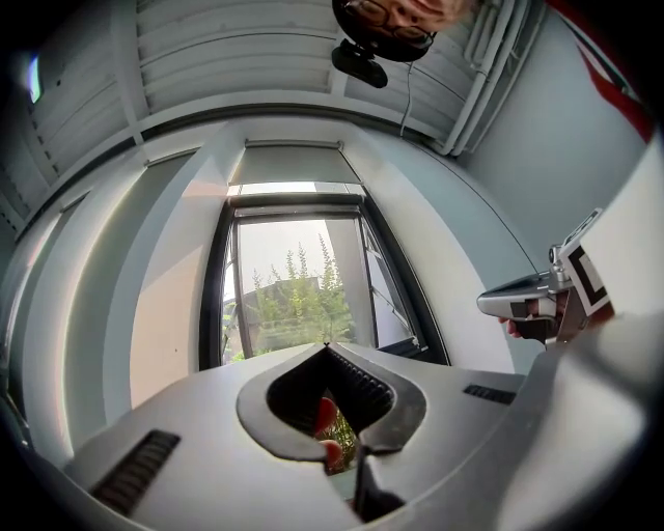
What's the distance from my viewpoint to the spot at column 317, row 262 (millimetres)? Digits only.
836
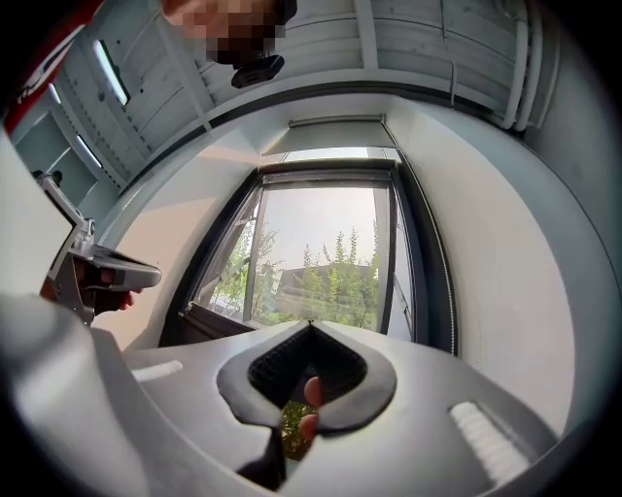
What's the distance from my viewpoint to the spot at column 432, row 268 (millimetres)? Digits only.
301
